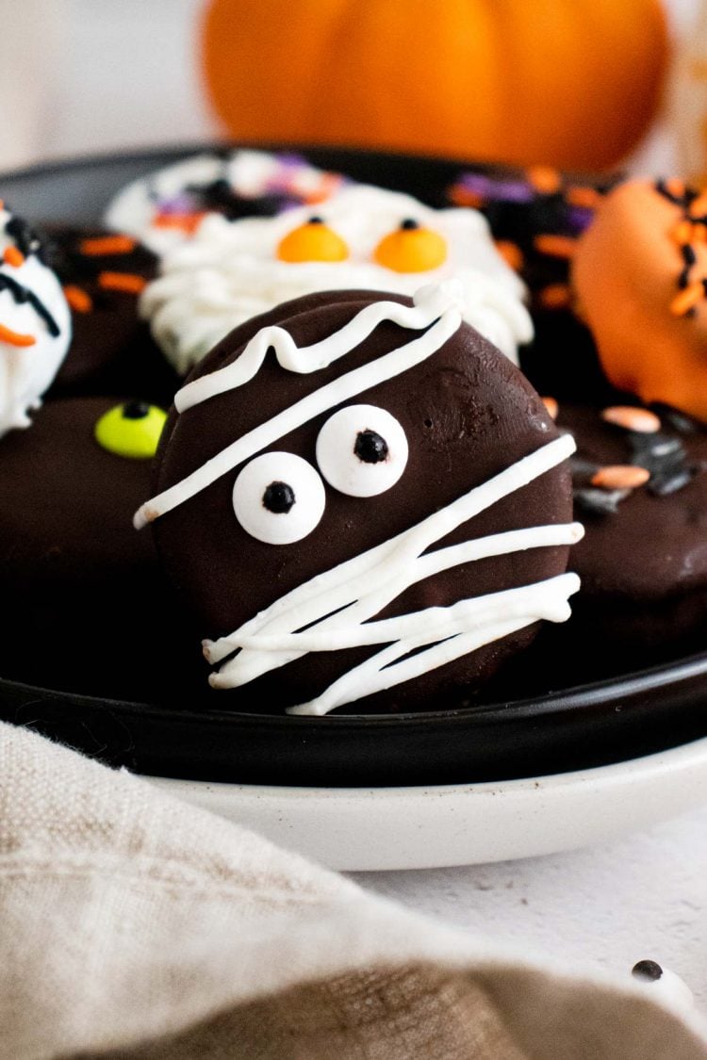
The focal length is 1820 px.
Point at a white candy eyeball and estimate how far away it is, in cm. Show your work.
Pixel: (279, 498)
Edge pixels: (248, 532), (308, 464)
Apparent size = √((308 − 248)² + (532 − 464)²) = 91 px
Actual size ≈ 1.1 cm
Distance = focal length × actual size / apparent size = 1820 × 1.1 / 91 = 22.0 cm
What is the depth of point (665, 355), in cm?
27.1
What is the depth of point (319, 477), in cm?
22.0
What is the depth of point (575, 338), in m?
0.292
